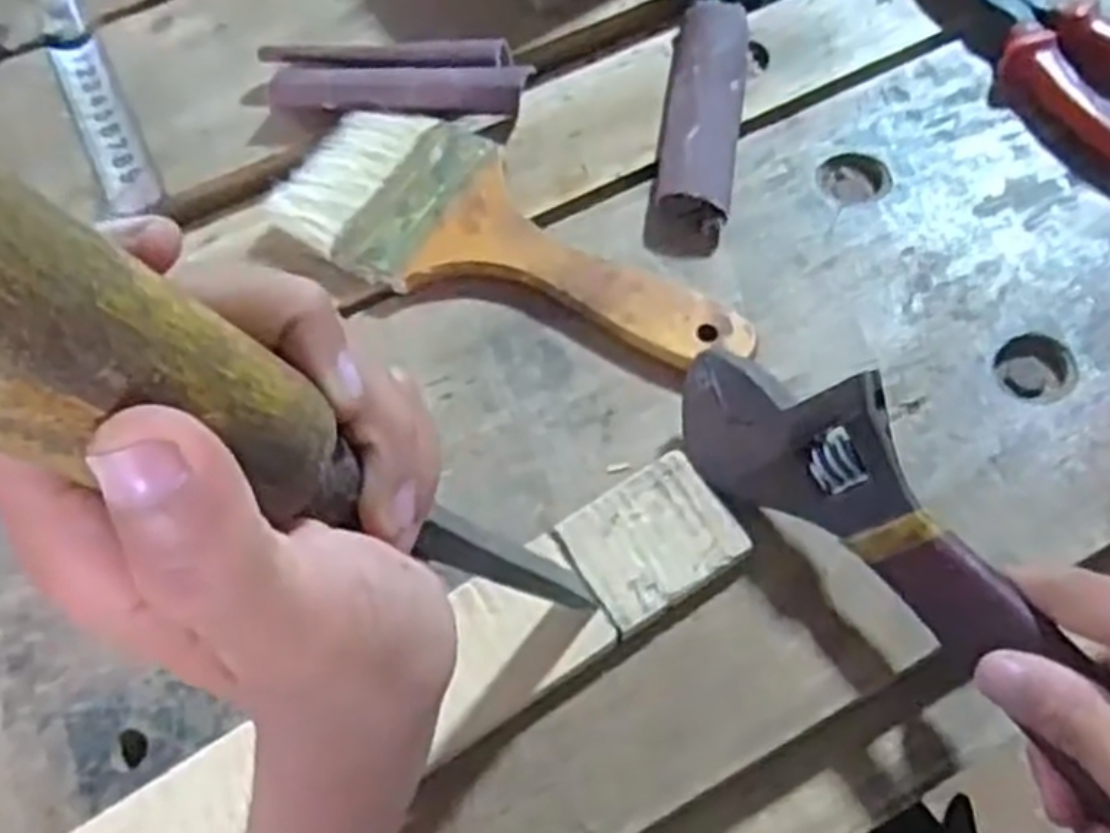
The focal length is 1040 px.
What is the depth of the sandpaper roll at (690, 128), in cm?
41.1
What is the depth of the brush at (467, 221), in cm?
38.4
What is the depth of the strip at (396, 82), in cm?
42.2
